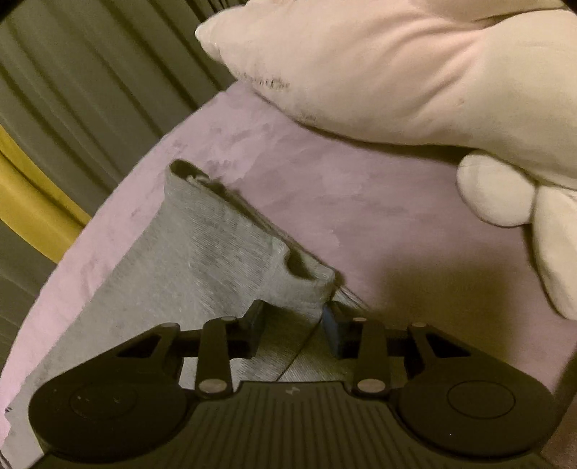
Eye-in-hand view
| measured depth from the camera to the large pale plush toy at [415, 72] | 12.8 centimetres |
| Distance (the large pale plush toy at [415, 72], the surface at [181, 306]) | 22.8 centimetres |
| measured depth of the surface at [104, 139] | 87.7 centimetres |
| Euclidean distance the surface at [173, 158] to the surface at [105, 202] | 21.7 centimetres |
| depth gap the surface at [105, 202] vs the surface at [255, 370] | 32.2 centimetres |
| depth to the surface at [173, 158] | 39.8 centimetres |
